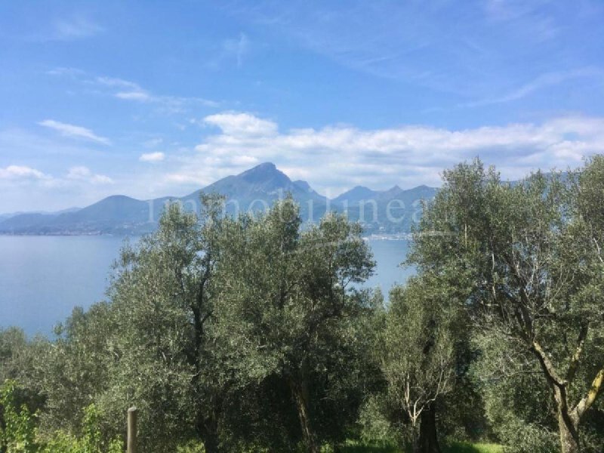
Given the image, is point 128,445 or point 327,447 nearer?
point 128,445

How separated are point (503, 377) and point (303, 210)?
1366 centimetres

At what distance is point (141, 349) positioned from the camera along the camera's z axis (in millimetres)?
15766

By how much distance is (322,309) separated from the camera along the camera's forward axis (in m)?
19.0

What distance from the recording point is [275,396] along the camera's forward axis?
2016 centimetres

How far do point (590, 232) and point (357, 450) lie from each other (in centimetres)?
1547

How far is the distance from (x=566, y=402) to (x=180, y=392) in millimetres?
12702

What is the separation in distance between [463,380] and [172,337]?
14860 millimetres

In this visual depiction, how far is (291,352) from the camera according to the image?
16.8 meters

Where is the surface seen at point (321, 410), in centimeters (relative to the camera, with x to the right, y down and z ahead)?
(90, 860, 2027)

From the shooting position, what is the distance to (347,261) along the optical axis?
1892 cm

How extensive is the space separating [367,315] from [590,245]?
980 centimetres

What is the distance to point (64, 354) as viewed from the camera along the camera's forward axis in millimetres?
20609

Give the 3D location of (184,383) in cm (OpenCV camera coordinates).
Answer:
(-409, 549, 1510)

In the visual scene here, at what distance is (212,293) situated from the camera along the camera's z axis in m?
19.2

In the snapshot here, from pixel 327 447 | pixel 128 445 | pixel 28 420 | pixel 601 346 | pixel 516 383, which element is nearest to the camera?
pixel 128 445

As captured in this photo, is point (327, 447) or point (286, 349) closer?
point (286, 349)

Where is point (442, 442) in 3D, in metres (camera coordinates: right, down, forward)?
(7.38, 11.36, 22.83)

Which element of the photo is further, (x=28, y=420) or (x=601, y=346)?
(x=601, y=346)

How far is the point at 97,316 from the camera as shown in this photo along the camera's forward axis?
23.9 metres

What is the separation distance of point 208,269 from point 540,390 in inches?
577

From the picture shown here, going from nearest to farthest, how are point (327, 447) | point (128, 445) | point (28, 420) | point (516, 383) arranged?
point (128, 445)
point (28, 420)
point (516, 383)
point (327, 447)

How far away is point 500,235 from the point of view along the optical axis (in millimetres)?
14453
